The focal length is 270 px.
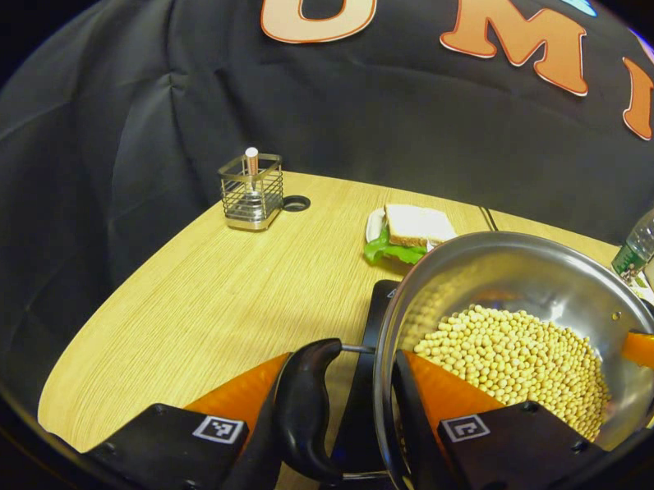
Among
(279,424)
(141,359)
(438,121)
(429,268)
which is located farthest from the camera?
(438,121)

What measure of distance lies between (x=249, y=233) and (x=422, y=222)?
0.276 metres

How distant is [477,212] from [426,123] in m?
0.255

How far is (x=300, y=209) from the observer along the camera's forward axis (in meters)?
0.475

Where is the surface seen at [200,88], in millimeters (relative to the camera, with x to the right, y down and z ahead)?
(-316, -433, 470)

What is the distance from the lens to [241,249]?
1.228 feet

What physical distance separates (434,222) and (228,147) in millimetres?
560

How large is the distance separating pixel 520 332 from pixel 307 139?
58.5cm

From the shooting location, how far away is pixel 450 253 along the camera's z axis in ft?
0.592

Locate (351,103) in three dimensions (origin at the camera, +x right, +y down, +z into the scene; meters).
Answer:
(0.047, -0.333, 0.466)

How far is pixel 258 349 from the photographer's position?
0.807 ft

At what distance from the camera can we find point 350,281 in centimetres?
33.8

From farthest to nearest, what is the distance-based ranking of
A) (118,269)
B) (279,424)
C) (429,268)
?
(118,269)
(429,268)
(279,424)

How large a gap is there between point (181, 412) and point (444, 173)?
603 mm

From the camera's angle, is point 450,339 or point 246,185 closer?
point 450,339

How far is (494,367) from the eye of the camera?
0.524 feet

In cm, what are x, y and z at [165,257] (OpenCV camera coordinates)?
(-25.0, 2.2, 34.6)

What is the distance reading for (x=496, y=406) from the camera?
0.229ft

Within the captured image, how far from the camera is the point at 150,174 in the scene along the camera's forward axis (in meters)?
0.516

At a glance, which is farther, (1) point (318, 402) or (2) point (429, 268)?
(2) point (429, 268)

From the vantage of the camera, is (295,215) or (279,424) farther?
(295,215)

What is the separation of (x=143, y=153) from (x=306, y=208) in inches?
17.39

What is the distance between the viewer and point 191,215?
0.674 meters
